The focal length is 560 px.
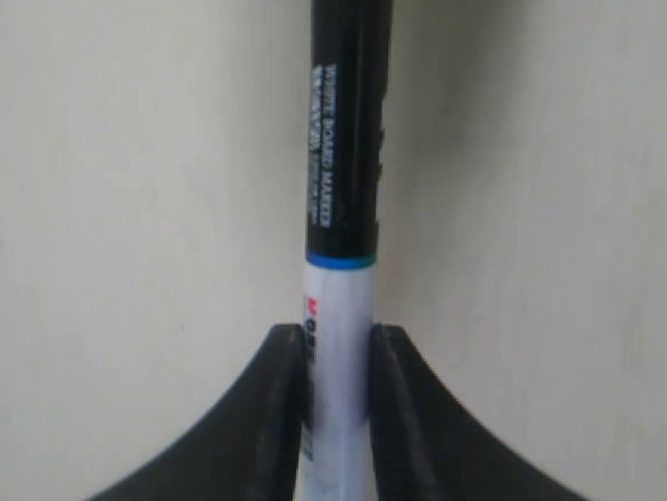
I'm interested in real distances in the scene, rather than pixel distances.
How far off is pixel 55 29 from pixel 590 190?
16.2cm

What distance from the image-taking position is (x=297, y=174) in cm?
14.8

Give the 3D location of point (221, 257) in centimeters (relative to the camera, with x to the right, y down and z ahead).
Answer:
(-3.3, 0.2, 16.5)

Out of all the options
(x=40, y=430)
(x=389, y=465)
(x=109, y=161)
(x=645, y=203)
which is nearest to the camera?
(x=389, y=465)

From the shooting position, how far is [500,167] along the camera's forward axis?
0.410 feet

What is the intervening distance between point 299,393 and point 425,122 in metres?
0.068

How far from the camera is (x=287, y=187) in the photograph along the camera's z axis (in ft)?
0.492

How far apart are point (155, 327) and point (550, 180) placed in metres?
0.127

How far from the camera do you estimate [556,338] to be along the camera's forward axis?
0.420 feet

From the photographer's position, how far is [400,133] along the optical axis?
0.133m

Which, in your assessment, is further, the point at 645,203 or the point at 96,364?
the point at 96,364

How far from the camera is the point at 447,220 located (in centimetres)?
13.3

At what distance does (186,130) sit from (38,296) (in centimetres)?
9.2

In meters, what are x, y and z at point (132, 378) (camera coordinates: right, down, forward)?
(-0.067, 0.043, 0.192)

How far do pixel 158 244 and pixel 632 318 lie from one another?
13.0 centimetres

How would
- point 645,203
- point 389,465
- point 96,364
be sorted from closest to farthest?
point 389,465 → point 645,203 → point 96,364

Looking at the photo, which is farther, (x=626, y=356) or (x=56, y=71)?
(x=56, y=71)

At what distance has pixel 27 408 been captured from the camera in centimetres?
22.1

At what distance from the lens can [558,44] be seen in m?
0.114

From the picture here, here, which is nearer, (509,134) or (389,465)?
(389,465)

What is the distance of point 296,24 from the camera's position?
138 mm

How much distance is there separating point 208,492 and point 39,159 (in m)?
0.163

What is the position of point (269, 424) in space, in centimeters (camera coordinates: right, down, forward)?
(-0.9, 2.4, 8.0)
